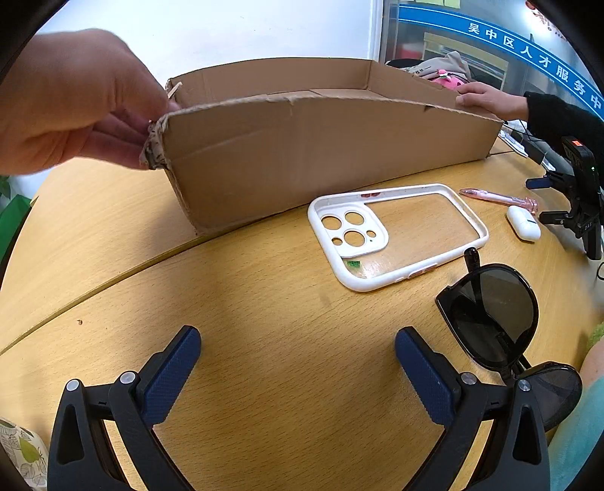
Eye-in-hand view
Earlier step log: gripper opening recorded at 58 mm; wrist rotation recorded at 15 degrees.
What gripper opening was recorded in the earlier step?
The recorded gripper opening was 58 mm.
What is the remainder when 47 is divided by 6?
Five
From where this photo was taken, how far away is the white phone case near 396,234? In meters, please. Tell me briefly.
0.166 m from the camera.
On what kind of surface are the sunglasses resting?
The sunglasses are resting on a light brown wooden tabletop.
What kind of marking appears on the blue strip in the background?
White Chinese characters
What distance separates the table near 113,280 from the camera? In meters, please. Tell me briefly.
Roughly 0.145 m.
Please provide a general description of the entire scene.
Two hands hold an open, shallow cardboard box at the far side of a light wooden table. A white-framed phone case, a pair of dark sunglasses, a pink pen and a small white case lie nearer the camera. The two jaws of a gripper are visible at the bottom of the view.
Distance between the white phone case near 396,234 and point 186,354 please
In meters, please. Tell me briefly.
Just about 0.160 m.
